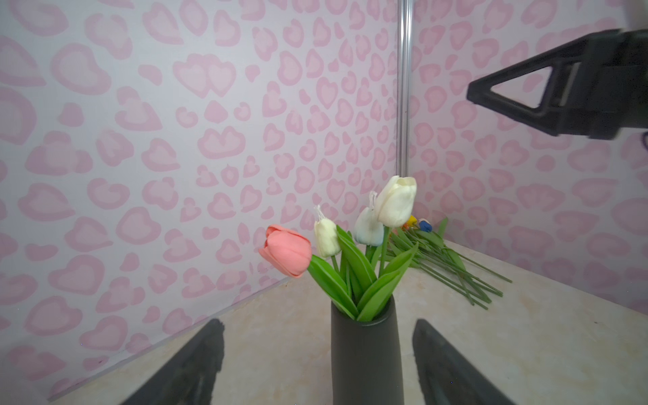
1. how far from the dark cylindrical vase are the gripper tips right now
Around 169 mm.
2. Are you pointing at the pink tulip closely enough that the miss is under 20 mm? Yes or no?
No.
3. Along the approach axis only, how far from the fingertips to the pink tulip?
Around 81 mm.
